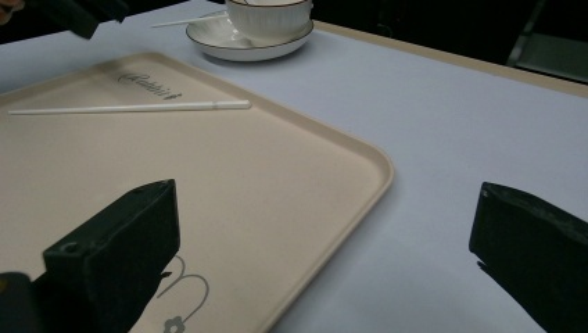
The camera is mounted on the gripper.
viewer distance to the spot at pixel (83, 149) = 27 centimetres
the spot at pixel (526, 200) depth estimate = 8 centimetres
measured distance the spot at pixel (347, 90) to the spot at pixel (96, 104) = 28 centimetres
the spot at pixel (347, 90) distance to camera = 34 centimetres
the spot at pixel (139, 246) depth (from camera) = 7 centimetres
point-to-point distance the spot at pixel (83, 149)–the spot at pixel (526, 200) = 32 centimetres
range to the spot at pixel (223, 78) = 37 centimetres
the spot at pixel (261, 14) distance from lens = 37 centimetres
